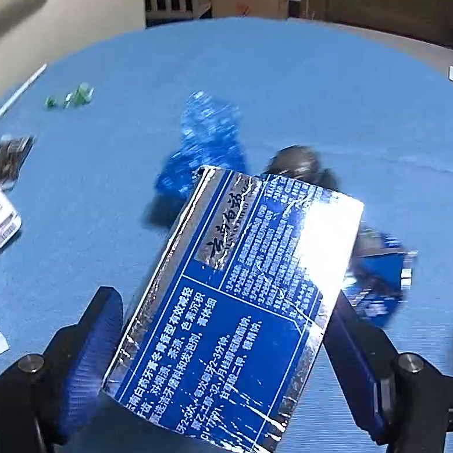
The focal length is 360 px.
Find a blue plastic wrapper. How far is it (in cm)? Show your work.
Position in the image: (209, 120)
Endpoints: (181, 142), (246, 167)
Apparent span = √((246 − 181)² + (167 − 142)²) = 70 px
Actual span ≈ 6.2 cm
Depth = focal length × actual span / apparent span = 360 × 6.2 / 70 = 31.9 cm
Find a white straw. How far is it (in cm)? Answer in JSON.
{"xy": [40, 70], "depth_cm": 58.6}
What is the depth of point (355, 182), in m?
0.345
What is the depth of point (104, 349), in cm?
9.5
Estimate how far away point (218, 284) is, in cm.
10.5
